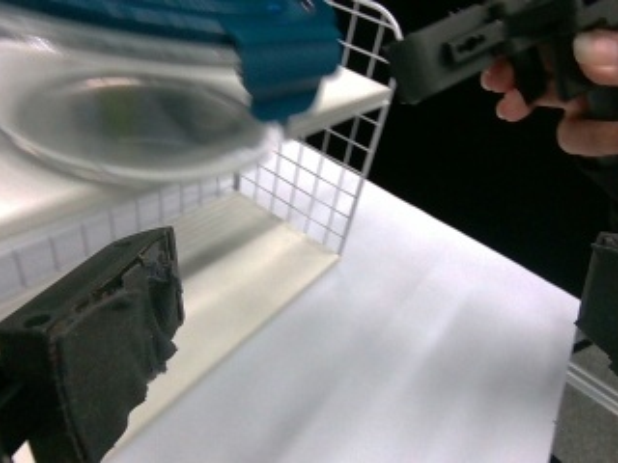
Camera distance of the spot at (130, 191), in inches? Digits only. 7.0
Work out how far the spot at (338, 438) is from the spot at (128, 190). Give it in inches. Digits only. 9.2
camera to the spot at (591, 74) longer than camera to the spot at (470, 365)? (yes/no) no
What's the range from the camera to the spot at (338, 438), in inches? Digits only. 12.1
I need to know if the spot at (128, 190) is closer than 4 in to the camera. (yes/no) no
